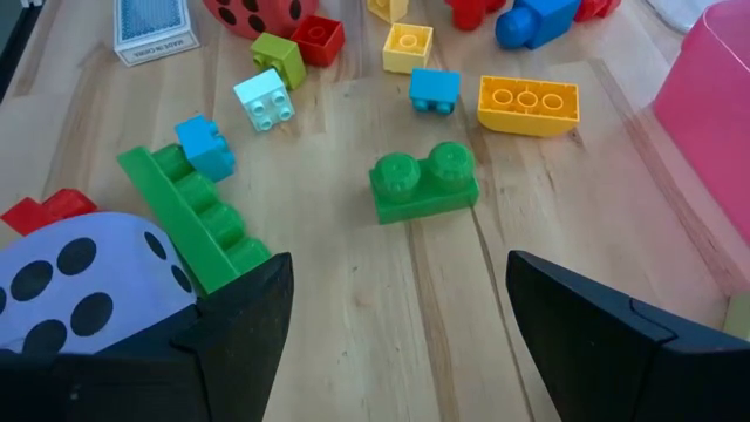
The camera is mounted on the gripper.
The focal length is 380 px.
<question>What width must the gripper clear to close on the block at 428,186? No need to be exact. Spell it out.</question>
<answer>three centimetres</answer>
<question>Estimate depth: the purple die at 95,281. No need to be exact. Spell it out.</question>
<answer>fifteen centimetres</answer>
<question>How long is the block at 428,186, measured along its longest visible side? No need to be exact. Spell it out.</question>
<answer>six centimetres</answer>
